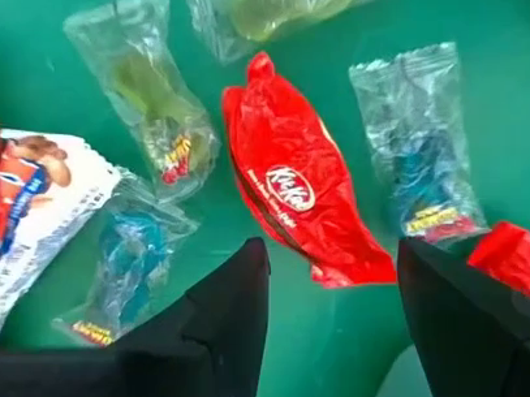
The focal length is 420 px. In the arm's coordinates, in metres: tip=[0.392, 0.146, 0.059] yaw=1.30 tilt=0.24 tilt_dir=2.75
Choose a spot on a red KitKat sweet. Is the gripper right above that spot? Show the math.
Red KitKat sweet: pixel (298, 193)
Spot straight below the gripper: (319, 232)
Offset right in the picture ≈ -0.007 m
Offset up in the picture ≈ 0.014 m
Picture right, in the arm's axes = (cos(yaw), sin(yaw)) = (cos(1.30), sin(1.30)) = (0.267, 0.964)
Picture up, in the arm's axes = (-sin(yaw), cos(yaw)) = (-0.964, 0.267)
Move = offset right · picture right + offset up · picture up = -0.007 · (0.267, 0.964) + 0.014 · (-0.964, 0.267) = (-0.015, -0.003) m
Goal = tip + move = (0.392, 0.146) + (-0.015, -0.003) = (0.377, 0.143) m
Length of the move = √((-0.015)² + (-0.003)²) = 0.015 m
Lined up (within 0.02 m)? 0.015 < 0.02, so yes
